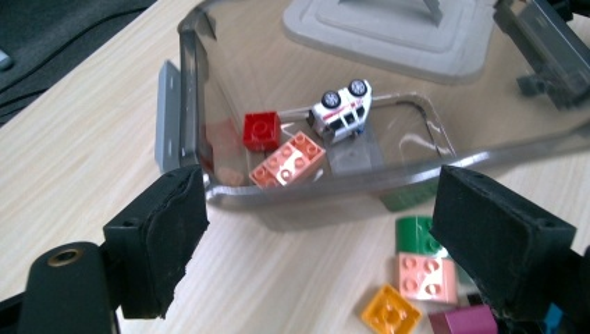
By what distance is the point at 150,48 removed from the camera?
381 mm

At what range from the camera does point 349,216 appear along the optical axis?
25.7 centimetres

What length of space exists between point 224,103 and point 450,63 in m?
0.252

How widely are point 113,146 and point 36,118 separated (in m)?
0.109

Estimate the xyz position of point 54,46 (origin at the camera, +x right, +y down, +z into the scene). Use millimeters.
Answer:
(-1052, -529, 1314)

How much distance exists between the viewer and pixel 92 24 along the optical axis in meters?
1.369

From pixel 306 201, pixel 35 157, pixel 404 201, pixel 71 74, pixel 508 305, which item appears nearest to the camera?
pixel 508 305

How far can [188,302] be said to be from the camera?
0.245m

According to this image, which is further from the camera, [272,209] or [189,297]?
[189,297]

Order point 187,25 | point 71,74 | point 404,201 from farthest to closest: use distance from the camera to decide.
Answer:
1. point 71,74
2. point 404,201
3. point 187,25

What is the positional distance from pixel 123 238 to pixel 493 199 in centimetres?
8.6

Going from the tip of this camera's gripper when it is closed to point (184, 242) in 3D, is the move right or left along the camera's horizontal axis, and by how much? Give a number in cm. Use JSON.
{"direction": "left", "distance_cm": 4.0}

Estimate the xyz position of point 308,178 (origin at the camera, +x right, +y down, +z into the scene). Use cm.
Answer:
(1.3, 1.1, 28.4)

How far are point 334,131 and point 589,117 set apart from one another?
16.5 cm

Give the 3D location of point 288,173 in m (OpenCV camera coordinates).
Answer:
(-0.005, 0.005, 0.265)

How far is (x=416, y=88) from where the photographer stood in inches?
12.96

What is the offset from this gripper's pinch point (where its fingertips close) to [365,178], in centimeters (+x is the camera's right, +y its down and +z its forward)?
(2.4, -0.2, 3.1)

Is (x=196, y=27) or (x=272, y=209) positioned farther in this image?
(x=196, y=27)

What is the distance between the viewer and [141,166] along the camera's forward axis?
0.999 feet

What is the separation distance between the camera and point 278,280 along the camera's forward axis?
0.249 metres

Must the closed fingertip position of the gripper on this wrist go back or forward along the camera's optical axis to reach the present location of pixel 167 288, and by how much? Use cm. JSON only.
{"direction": "back", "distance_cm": 4.0}

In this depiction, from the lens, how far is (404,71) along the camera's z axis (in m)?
0.336

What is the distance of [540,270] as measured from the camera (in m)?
0.064

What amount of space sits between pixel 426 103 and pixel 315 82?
0.121 metres

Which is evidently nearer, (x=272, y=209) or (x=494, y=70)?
(x=272, y=209)

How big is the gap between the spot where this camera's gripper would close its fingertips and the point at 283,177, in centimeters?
15.0
